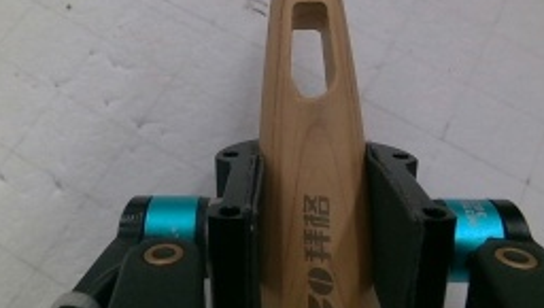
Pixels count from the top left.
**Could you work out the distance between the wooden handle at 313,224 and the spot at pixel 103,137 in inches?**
2.6 inches

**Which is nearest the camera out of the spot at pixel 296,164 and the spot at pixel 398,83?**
the spot at pixel 296,164

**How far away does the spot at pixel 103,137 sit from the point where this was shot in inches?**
4.6 inches

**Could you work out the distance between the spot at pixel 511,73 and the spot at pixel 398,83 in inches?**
1.3 inches

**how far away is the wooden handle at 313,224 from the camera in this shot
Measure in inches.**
2.9 inches

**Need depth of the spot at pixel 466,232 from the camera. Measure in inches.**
2.9 inches

